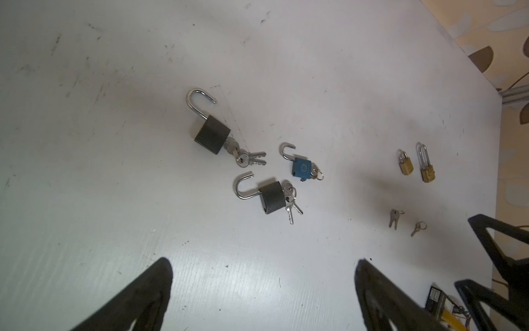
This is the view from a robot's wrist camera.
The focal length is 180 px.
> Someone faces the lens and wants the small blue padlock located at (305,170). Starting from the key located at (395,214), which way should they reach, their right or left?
right
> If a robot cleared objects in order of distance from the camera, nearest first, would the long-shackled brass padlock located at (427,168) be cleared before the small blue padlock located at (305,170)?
no
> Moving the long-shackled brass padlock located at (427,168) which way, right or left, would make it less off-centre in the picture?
left
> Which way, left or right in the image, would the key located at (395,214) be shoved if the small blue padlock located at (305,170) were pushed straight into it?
right
